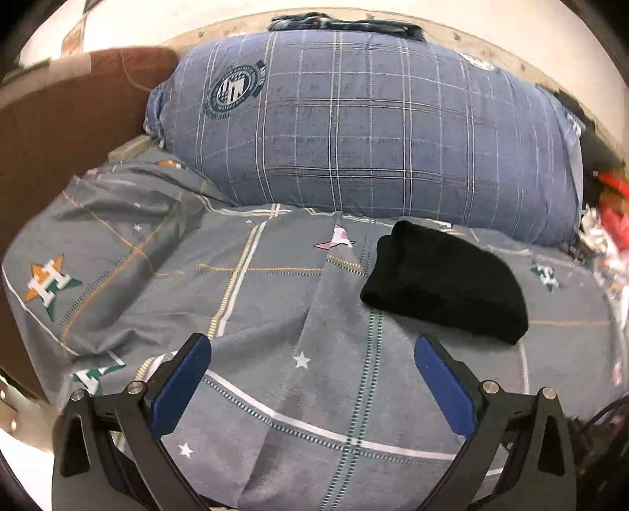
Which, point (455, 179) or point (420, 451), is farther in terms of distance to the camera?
point (455, 179)

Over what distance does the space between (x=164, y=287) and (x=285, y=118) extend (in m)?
0.393

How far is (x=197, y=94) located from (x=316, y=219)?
41.9 centimetres

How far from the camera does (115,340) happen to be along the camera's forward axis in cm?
21.2

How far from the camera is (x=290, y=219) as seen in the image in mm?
455

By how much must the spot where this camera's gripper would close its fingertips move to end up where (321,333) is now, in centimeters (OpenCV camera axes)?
(1.1, 3.8, 11.7)

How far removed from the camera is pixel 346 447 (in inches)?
6.32

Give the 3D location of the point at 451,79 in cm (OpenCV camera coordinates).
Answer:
(31.4, -41.6, 35.9)

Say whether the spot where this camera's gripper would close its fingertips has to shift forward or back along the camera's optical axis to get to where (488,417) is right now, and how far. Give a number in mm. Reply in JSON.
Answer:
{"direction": "back", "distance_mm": 83}

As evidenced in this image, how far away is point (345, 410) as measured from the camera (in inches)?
7.42

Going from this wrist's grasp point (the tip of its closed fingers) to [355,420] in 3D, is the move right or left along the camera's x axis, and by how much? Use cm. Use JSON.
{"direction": "right", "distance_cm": 3.9}

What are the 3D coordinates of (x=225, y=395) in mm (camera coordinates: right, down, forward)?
(-81, 123, 195)

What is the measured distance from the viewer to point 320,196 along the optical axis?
496 millimetres

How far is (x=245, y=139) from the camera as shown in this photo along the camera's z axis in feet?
1.501

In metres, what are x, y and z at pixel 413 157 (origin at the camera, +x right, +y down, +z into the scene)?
(0.211, -0.222, 0.440)

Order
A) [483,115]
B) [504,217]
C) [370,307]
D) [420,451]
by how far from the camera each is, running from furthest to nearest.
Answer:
[504,217], [483,115], [370,307], [420,451]

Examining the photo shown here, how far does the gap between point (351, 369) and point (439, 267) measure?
0.158 metres

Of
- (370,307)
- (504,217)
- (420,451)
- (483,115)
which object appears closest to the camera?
(420,451)

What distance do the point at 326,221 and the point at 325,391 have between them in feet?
1.030

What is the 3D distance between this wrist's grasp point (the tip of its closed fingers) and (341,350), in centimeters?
12.1

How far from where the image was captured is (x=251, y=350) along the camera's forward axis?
0.231 m

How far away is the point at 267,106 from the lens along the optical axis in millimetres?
429

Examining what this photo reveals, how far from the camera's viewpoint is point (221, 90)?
417 mm

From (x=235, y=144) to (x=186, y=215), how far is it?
0.187 metres

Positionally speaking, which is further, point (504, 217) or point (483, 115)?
point (504, 217)

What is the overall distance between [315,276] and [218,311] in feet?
0.438
